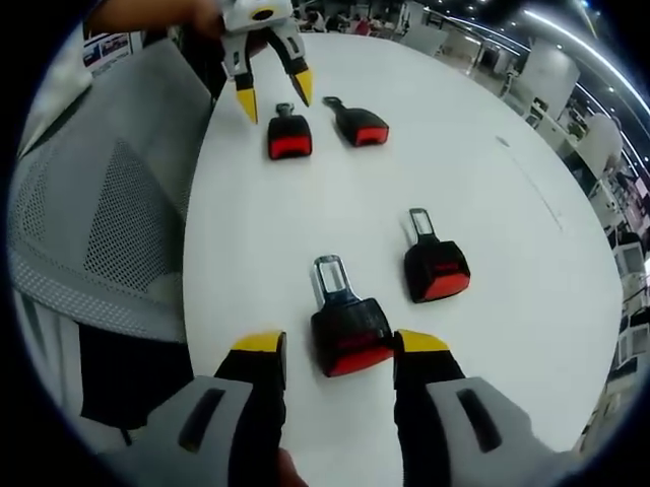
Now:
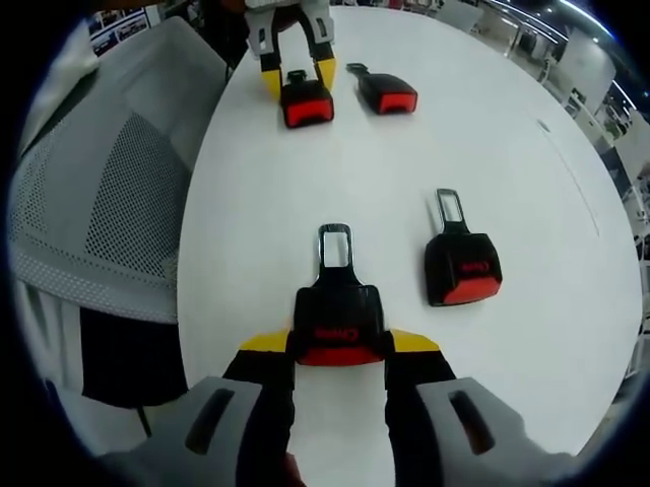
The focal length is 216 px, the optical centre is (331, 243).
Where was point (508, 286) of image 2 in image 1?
[479, 284]
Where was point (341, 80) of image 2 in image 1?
[318, 113]
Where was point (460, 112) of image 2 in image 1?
[425, 138]
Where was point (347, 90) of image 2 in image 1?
[325, 124]
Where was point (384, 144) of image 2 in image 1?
[360, 173]
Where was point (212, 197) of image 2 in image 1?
[210, 223]
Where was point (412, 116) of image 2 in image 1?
[385, 146]
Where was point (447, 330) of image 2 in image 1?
[431, 322]
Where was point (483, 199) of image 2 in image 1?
[449, 213]
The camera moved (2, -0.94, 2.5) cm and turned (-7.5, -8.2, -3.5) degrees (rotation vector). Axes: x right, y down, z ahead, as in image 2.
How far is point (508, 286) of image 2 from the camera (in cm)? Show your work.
Match in image 1: (479, 284)
Lens distortion: too large to triangulate
Estimated depth ≈ 14.0 cm
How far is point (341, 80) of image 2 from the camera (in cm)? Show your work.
Match in image 1: (318, 113)
Lens distortion: too large to triangulate
Estimated depth ≈ 25.8 cm
